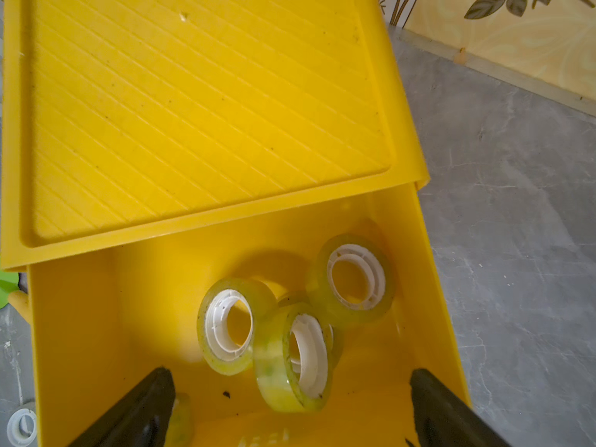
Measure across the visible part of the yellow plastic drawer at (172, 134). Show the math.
True size ≈ 18.0 cm
Edges: (3, 134), (415, 134)
Size in the image = 415 − 3 = 412 px
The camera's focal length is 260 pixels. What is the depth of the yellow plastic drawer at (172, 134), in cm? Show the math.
Depth = focal length × true size ÷ size in the image = 260 × 18.0 ÷ 412 = 11.4 cm
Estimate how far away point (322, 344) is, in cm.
14.4
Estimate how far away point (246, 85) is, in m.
0.116
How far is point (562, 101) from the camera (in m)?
0.339
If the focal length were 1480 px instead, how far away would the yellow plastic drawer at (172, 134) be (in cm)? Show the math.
Depth = focal length × true size ÷ size in the image = 1480 × 18.0 ÷ 412 = 64.7 cm
